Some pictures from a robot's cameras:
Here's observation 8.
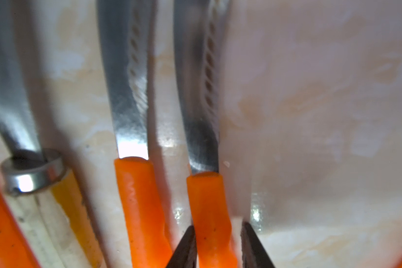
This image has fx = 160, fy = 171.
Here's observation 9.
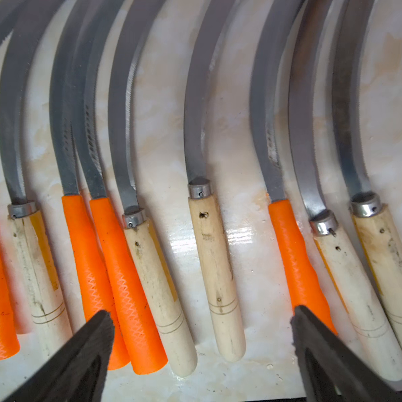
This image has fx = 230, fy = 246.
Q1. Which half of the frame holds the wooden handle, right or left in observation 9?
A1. right

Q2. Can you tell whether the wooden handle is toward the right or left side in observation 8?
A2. left

